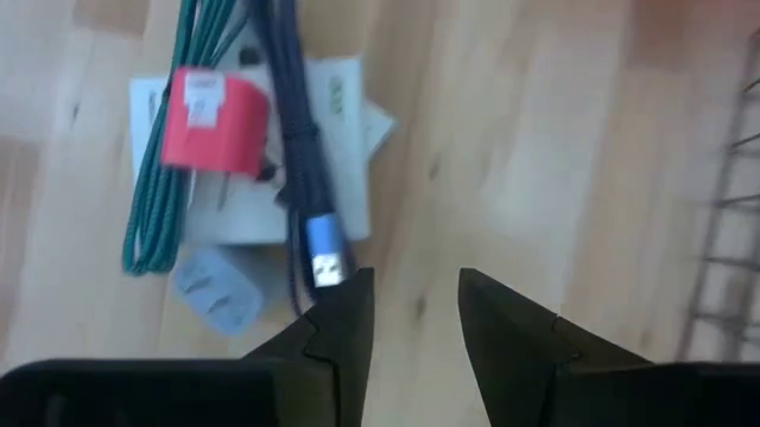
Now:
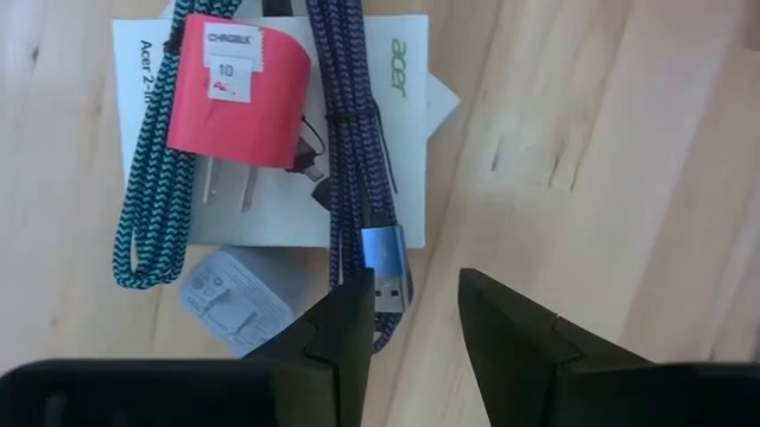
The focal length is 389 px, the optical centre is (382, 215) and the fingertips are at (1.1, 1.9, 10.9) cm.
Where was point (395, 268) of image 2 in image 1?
[335, 250]
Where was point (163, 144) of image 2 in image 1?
[159, 164]
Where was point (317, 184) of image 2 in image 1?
[278, 191]
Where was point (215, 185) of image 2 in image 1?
[197, 193]
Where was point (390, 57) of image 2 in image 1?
[329, 90]
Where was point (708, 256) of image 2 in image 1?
[628, 243]
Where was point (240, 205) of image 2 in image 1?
[215, 207]
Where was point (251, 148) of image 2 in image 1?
[219, 161]
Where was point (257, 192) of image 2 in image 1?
[229, 197]
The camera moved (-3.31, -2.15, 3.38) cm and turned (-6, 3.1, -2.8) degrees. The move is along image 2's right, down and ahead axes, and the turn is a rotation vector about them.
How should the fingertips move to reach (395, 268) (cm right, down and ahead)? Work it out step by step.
In image 1: (335, 250)
Lens distortion: small
With the camera's turn undone = (335, 250) rotated by (6, -3.1, 2.8) degrees = (313, 206)
Parallax in x = 313 - 395 = -82 px
Pixels from centre = 313 - 382 = -69 px
Depth = (focal length * move right - pixels from centre * move ahead) / parallax = (389 * (-3.31) - (-69) * 3.38) / (-82) = (-1287.59 - (-233.22)) / (-82) = -1054.37 / (-82) = 12.9 cm
Right of the camera = (x - centre x) * depth / focal length = (395 - 382) * 12.9 / 389 = 0.4 cm
Down from the camera = (y - centre y) * depth / focal length = (268 - 215) * 12.9 / 389 = 1.8 cm
Offset = (right, down, depth) - fingertips = (0.4, 1.8, 12.9) - (1.1, 1.9, 10.9) = (-0.7, -0.1, 2.0) cm
Between the fingers? no
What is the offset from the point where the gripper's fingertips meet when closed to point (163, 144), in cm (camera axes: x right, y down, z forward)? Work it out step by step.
In image 1: (159, 164)
Lens distortion: small
With the camera's turn undone = (159, 164) rotated by (6, -3.1, 2.8) degrees = (129, 107)
Parallax in y = 107 - 144 = -37 px
Pixels from centre = 107 - 215 = -108 px
Depth = (focal length * move down - pixels from centre * move ahead) / parallax = (389 * (-2.15) - (-108) * 3.38) / (-37) = (-836.35 - (-365.04)) / (-37) = -471.31 / (-37) = 12.7 cm
Right of the camera = (x - centre x) * depth / focal length = (163 - 382) * 12.7 / 389 = -7.1 cm
Down from the camera = (y - centre y) * depth / focal length = (144 - 215) * 12.7 / 389 = -2.3 cm
Offset = (right, down, depth) - fingertips = (-7.1, -2.3, 12.7) - (1.1, 1.9, 10.9) = (-8.2, -4.2, 1.8) cm
Between the fingers? no
